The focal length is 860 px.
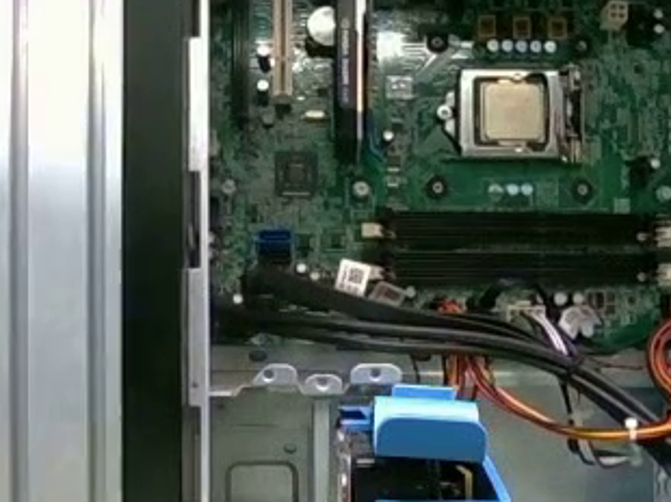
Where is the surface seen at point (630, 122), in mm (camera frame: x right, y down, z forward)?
(152, -66, 449)

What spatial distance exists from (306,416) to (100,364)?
0.108 m

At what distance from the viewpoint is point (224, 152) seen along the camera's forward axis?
436mm

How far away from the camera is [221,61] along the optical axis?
44.3 cm

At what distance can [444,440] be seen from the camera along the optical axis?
0.121 metres

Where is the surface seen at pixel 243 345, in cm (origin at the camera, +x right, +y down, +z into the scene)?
(-4.6, 4.7, 42.7)

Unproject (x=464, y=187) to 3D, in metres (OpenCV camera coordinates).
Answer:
(0.065, -0.031, 0.440)

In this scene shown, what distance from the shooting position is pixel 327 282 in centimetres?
42.9

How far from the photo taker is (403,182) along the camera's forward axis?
0.439 metres

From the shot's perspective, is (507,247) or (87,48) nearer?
(507,247)

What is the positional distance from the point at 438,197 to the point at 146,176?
7.69 inches

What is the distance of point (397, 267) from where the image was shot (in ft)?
1.397

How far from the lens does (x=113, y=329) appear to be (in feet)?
1.435

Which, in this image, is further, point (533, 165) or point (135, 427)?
point (533, 165)

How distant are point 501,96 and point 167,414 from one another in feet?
0.842

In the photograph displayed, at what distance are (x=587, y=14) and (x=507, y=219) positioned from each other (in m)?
0.117

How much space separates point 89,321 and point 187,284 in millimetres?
183

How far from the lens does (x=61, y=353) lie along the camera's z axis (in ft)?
1.432

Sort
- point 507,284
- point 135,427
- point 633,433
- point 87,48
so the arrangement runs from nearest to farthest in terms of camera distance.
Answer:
point 135,427, point 633,433, point 507,284, point 87,48

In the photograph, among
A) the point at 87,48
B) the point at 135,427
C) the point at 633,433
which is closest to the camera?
the point at 135,427

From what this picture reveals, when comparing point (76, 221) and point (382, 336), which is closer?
point (382, 336)

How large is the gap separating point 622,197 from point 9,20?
1.078 feet

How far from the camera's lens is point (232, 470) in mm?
429
